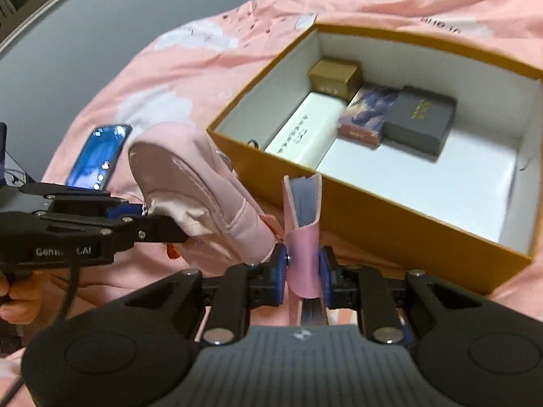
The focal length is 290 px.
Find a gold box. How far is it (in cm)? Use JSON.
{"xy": [335, 74], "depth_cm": 35.5}
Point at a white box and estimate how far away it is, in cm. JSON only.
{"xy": [305, 131], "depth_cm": 35.1}
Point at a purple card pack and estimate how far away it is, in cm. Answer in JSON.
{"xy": [367, 108], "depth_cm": 35.4}
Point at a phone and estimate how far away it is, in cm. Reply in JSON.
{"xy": [98, 155], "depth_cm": 28.9}
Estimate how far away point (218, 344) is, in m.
0.054
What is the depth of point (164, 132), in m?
0.144
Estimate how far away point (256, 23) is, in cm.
56.2
